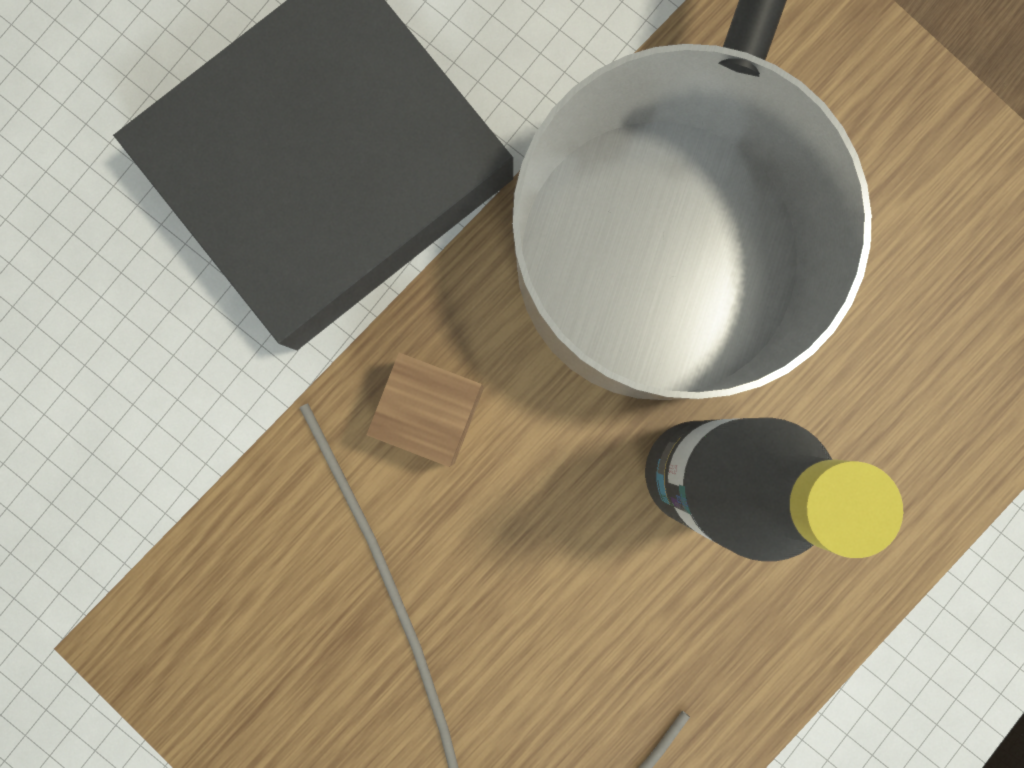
Out of the bottle at (770, 490) and the pot at (691, 219), the one further from the camera is the pot.
Relative to the camera, the box at (317, 159) sits at a depth of 46.9 cm.
The actual distance between the box at (317, 159) and the pot at (691, 219) is close to 21.3 cm.
Seen from the camera, the cube at (425, 410) lies at a depth of 45.9 cm.
From the look of it, the point at (789, 167) is 48.0 cm from the camera.
The point at (455, 430) is at a depth of 45.8 cm.
From the viewpoint of this photo, the point at (717, 282) is 50.5 cm away.
The camera's distance to the point at (838, 127) comes out to 41.8 cm.
